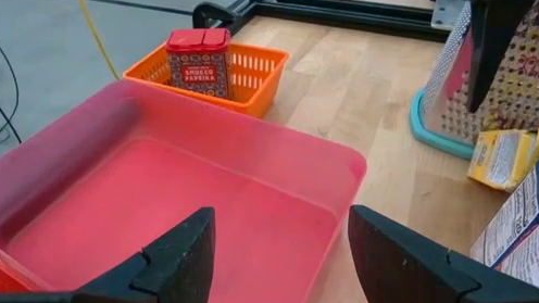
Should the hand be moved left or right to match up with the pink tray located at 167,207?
Left
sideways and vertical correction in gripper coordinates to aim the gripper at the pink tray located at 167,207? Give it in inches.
Left by 3.2 inches / down by 3.7 inches
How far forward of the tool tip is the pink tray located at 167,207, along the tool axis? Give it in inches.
7.1 inches
